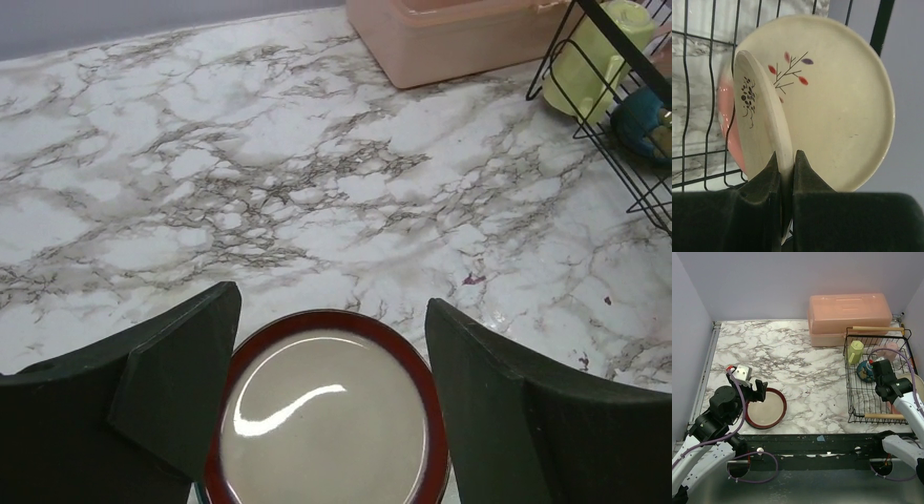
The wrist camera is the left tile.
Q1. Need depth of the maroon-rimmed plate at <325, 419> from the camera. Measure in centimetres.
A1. The distance between the lens and the maroon-rimmed plate at <325, 419> is 34.5 cm.

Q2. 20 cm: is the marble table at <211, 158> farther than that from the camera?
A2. yes

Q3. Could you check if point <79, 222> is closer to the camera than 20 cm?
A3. no

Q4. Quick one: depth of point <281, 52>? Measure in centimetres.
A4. From where the picture was taken, point <281, 52> is about 59.4 cm away.

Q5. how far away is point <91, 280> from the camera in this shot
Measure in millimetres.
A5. The distance from the camera to point <91, 280> is 417 mm.

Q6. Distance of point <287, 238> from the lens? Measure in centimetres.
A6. Point <287, 238> has a depth from the camera of 45.1 cm.

